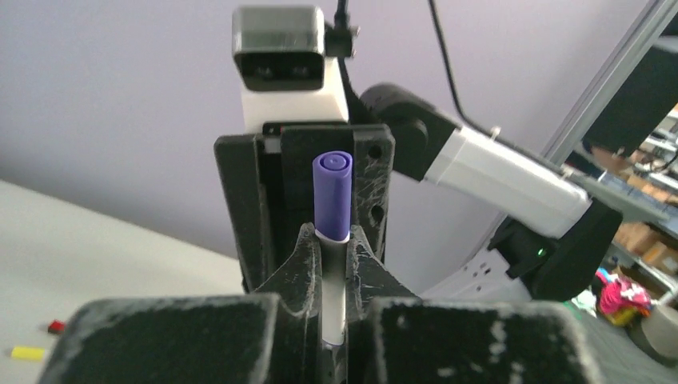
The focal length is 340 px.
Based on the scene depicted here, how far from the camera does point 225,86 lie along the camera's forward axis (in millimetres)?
604

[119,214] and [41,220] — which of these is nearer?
[41,220]

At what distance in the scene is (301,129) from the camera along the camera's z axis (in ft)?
0.58

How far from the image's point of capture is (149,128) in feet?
2.08

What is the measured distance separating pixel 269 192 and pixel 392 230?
577mm

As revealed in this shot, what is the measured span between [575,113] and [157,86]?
0.75 metres

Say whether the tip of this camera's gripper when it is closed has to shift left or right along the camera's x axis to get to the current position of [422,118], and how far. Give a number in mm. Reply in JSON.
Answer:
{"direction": "right", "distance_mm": 65}

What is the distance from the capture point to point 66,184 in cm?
68.1

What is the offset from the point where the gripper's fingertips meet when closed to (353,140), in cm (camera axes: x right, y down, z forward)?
(0.8, -4.5, 2.6)

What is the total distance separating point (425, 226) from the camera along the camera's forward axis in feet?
2.41

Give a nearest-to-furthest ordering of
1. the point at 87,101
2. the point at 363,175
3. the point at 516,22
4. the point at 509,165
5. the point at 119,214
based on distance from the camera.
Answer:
the point at 363,175 < the point at 509,165 < the point at 516,22 < the point at 87,101 < the point at 119,214

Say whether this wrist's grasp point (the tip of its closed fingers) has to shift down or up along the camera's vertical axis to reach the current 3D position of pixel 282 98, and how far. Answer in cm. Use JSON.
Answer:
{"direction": "up", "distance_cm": 6.7}

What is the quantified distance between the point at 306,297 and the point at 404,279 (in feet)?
2.48

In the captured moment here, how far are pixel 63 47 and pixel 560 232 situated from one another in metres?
0.78

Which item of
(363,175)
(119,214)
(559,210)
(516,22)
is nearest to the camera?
(363,175)

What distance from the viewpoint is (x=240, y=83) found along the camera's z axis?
0.60 metres

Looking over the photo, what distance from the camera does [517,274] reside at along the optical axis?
37.1 cm

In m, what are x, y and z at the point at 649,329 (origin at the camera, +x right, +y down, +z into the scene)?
(2.538, 1.116, 2.802)

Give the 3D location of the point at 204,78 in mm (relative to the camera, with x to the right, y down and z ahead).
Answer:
(-239, -202, 598)

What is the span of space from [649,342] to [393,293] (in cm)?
387.0

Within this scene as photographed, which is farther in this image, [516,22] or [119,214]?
[119,214]

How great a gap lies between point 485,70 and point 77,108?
0.73 meters

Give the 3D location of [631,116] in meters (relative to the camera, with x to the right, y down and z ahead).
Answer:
(0.607, -0.161, 0.711)

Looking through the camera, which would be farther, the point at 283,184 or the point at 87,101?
the point at 87,101

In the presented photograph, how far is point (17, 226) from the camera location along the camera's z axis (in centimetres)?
55.5

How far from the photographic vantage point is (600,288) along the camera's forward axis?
10.376 feet

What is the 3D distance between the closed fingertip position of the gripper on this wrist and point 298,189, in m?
0.05
